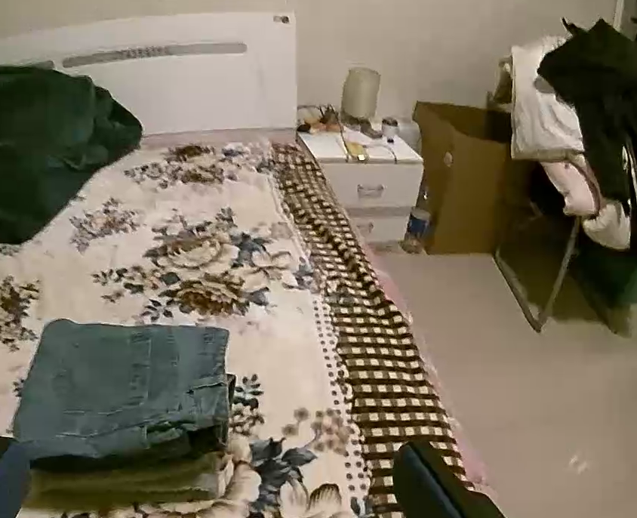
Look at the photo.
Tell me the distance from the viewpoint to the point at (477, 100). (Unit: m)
~2.15 metres
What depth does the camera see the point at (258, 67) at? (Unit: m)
~1.77 metres
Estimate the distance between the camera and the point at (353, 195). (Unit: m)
~1.92 metres
